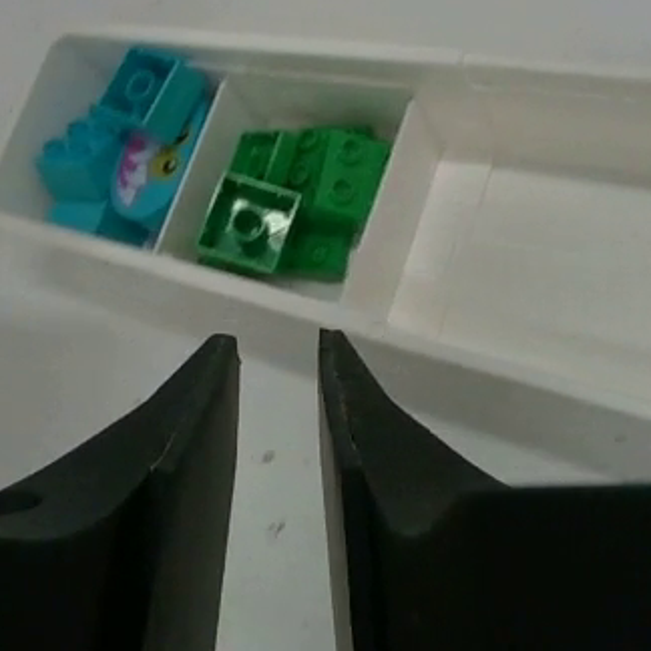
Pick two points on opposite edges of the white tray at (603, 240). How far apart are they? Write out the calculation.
Physical span ≈ 9.8 cm
Edge pixels: (381, 343), (444, 50)
Apparent span = √((444 - 381)² + (343 - 50)²) = 300 px
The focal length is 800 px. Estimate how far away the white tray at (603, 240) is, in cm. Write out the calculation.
Distance = focal length · physical span / apparent span = 800 · 9.8 / 300 = 26.1 cm
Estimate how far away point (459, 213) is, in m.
0.302
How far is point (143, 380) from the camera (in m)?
0.347
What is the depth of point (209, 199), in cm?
33.0
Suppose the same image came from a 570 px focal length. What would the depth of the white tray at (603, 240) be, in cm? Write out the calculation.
Distance = focal length · physical span / apparent span = 570 · 9.8 / 300 = 18.6 cm
